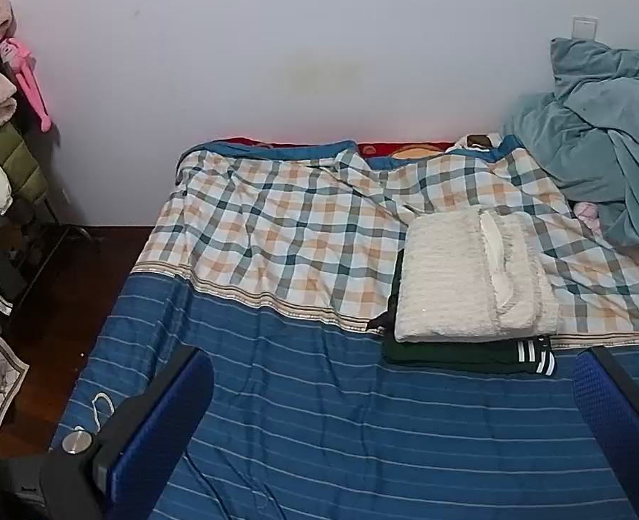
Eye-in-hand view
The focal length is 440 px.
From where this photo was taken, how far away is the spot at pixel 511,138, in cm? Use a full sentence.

The depth of the spot at pixel 511,138 is 106.9 cm.

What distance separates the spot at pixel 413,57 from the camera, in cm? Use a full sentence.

The spot at pixel 413,57 appears at a camera distance of 113.5 cm.

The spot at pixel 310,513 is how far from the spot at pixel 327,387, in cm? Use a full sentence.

A string stretched from the spot at pixel 327,387 to the spot at pixel 310,513 would measure 24.7 cm.

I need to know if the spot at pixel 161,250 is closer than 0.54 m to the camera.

No.

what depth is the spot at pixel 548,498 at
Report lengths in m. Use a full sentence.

The estimated depth of the spot at pixel 548,498 from the camera is 0.588 m.

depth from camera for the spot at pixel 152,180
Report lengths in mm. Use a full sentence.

In camera coordinates, the spot at pixel 152,180 has a depth of 1679 mm.

